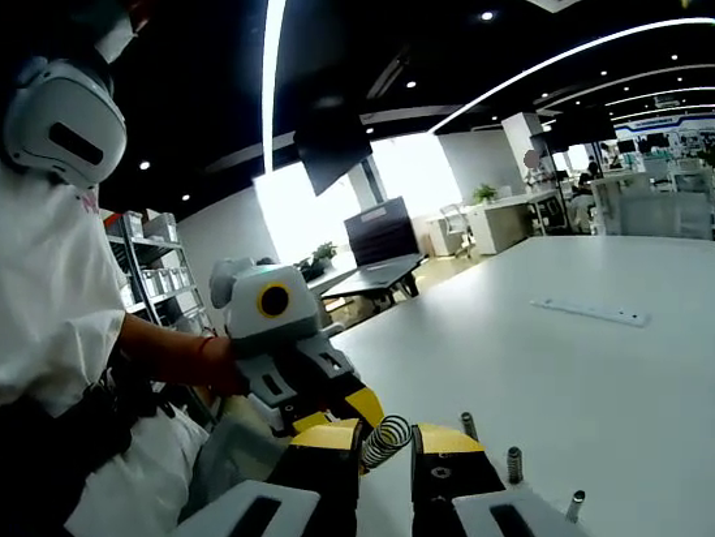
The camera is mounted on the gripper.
In this image, is the point at (476,125) over 3.4 metres away from the camera?
yes
Determine whether the point at (446,226) is located at a distance greater than 5.8 metres from the camera.
no
How much farther off is the point at (287,203) than the point at (518,284)? Measure in m. A rough figure will do. Tell me briefly.
3.6 metres farther.
How far away does the point at (253,476) sit from the point where this was shot? Measure in m. A rough figure will do. Answer in a sentence.
I'd say 0.3 metres.
Based on this photo, what's the distance between the point at (446,226) and the point at (253,476)? Measure in m. A rough figure will do. Tell me briefly.
Somewhere around 4.6 metres.
Of the two, the point at (278,447) and the point at (504,179), which is closest to the camera? Answer in a sentence.
It looks like the point at (278,447) is nearer.
